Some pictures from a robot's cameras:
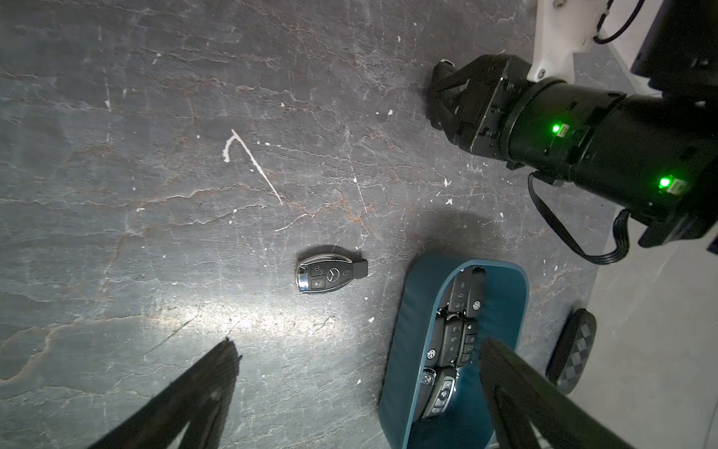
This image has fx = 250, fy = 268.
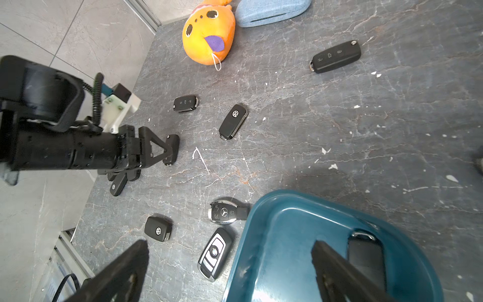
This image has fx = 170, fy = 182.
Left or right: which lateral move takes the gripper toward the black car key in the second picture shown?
right
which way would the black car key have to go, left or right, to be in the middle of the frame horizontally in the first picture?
left
